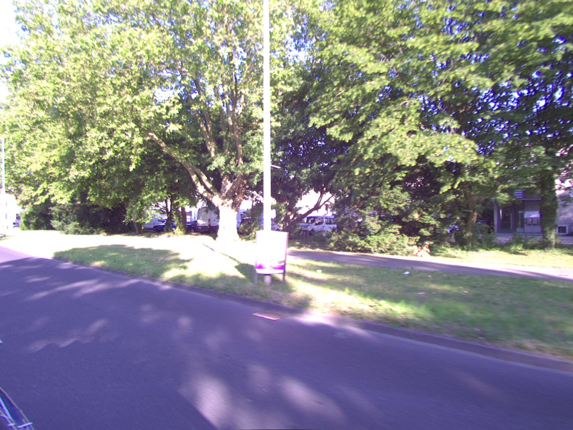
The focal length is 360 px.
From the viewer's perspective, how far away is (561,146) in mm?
13207

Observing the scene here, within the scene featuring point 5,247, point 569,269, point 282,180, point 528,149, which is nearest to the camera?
point 569,269

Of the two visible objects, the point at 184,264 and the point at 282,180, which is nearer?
the point at 184,264

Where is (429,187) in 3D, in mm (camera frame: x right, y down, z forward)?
(6360, -1189, 15974)

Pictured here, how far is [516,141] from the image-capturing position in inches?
518

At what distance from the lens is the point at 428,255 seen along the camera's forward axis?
13.7 meters

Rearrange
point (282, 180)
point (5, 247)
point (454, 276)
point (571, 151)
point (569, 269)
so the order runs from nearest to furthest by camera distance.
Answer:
point (454, 276) → point (569, 269) → point (571, 151) → point (5, 247) → point (282, 180)

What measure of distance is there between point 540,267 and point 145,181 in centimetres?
2601

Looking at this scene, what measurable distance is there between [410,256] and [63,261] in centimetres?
1240

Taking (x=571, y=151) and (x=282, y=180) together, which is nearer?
(x=571, y=151)

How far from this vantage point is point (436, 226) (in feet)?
49.6

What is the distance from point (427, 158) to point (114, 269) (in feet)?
43.4

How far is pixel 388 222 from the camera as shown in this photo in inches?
614

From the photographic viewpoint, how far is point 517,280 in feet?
23.9

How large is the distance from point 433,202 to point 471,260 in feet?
11.8

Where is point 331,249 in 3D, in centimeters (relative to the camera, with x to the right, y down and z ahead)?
(185, 140, 1491)

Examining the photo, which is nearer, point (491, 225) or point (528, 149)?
point (528, 149)

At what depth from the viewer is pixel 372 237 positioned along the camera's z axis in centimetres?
1524

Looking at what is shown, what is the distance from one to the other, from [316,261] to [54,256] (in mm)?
11295

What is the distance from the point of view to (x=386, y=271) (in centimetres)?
861

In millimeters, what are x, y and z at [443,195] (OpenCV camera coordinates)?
(6214, -734, 14254)

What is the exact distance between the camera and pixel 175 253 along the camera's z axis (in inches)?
501

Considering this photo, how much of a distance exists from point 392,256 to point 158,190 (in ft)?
59.8
